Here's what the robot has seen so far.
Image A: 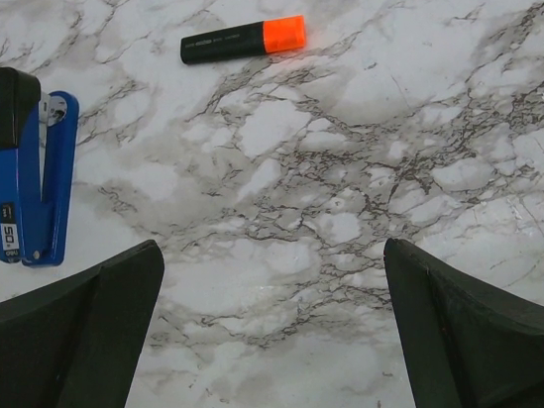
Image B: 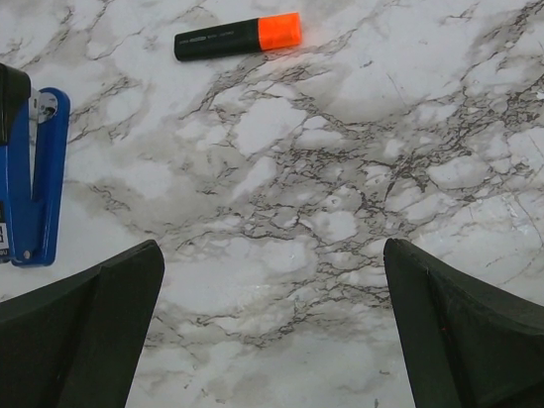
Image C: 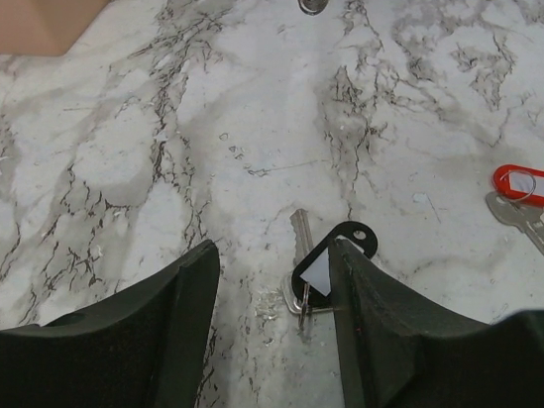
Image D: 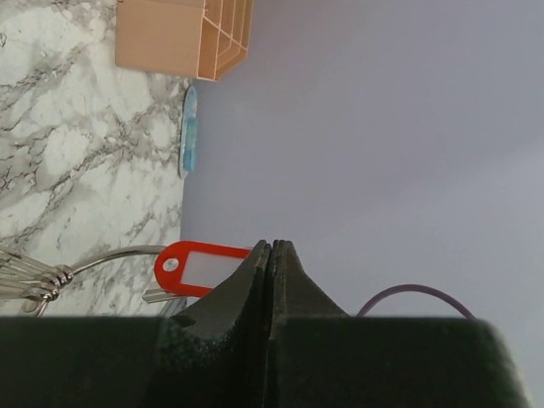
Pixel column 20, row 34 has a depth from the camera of 276 mm.
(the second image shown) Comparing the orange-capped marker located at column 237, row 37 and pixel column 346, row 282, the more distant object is the orange-capped marker located at column 237, row 37.
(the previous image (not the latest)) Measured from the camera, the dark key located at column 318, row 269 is 170 mm away.
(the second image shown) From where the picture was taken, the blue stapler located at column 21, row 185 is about 293 mm away.
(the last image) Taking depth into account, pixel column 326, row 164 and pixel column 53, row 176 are 504 mm apart.
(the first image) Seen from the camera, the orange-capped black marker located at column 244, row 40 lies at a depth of 311 mm.
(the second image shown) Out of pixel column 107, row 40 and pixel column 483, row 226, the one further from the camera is pixel column 107, row 40.
